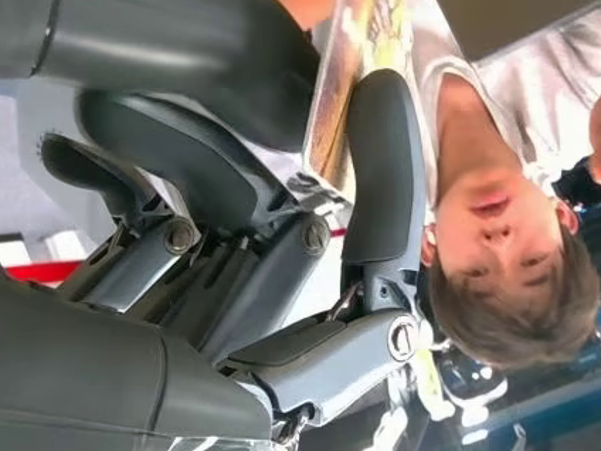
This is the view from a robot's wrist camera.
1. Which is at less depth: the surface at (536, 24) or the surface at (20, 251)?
the surface at (536, 24)
